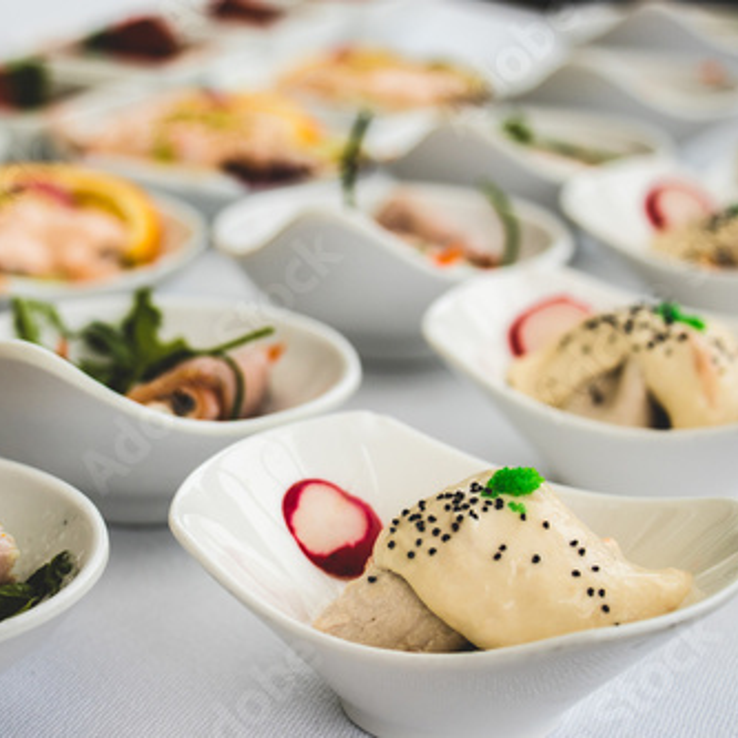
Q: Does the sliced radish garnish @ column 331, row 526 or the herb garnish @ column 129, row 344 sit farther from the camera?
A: the herb garnish
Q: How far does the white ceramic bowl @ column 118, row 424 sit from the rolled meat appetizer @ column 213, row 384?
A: 4.0 cm
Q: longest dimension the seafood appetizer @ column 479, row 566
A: 7.7 cm
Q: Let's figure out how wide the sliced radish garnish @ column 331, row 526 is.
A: 2.3 cm
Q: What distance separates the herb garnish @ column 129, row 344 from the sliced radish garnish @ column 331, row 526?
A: 9.7 cm
